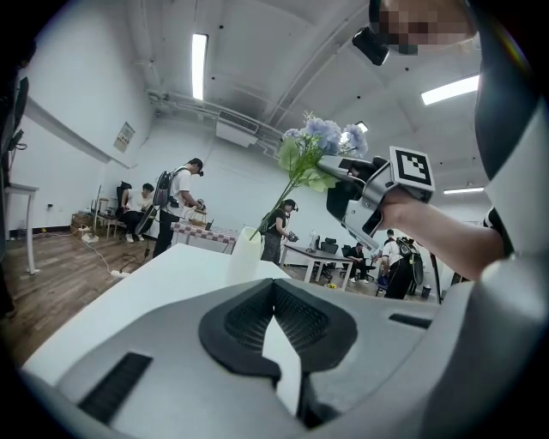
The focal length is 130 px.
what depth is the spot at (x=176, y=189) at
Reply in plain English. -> Depth: 147 centimetres.
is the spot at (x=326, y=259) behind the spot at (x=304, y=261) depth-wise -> no
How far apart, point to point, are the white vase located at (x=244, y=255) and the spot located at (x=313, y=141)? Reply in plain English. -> ~28 centimetres
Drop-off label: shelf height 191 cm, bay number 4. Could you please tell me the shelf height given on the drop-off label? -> 191 cm
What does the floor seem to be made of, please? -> The floor seems to be made of wood or wood-look planks.
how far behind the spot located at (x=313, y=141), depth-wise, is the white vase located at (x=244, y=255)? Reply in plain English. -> 8 centimetres.
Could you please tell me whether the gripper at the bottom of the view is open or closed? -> Its dark ridged fingers look nearly closed, meeting at the far end with a narrow gap between them.
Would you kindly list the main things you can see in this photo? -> Flowers, a vase, tables, people, ceiling lights and grippers.
